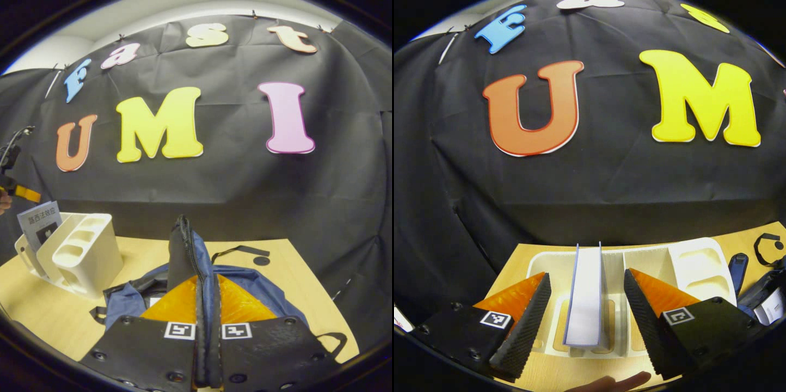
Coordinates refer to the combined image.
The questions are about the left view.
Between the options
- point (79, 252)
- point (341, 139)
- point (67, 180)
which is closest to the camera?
point (79, 252)

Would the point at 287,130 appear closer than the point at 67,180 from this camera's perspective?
Yes

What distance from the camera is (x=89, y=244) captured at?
0.35m

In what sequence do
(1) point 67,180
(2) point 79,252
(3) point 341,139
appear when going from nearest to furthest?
(2) point 79,252, (3) point 341,139, (1) point 67,180

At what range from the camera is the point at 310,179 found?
0.51 m

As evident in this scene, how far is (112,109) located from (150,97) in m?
0.19

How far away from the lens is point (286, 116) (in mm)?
461

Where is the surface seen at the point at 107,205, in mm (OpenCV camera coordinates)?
(-381, 35, 704)

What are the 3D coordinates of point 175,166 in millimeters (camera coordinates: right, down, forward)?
(-71, -118, 614)

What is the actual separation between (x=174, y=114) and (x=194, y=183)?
0.964ft

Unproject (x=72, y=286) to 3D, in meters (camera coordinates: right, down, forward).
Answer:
(-0.335, 0.257, 0.325)

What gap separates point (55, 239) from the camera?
35.7 cm

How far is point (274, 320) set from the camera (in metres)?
0.06

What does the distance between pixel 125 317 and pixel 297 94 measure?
69.0cm

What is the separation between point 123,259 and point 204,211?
0.34 m

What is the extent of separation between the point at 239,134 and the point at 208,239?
0.45m

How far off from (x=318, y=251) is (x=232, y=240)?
0.36 meters

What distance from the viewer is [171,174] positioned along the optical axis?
0.62 metres

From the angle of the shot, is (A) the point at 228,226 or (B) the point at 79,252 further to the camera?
(A) the point at 228,226

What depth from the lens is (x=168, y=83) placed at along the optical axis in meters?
0.57

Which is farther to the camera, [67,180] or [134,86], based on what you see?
[67,180]

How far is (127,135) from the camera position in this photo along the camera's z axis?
0.64m

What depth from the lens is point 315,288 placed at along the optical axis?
32.3 centimetres
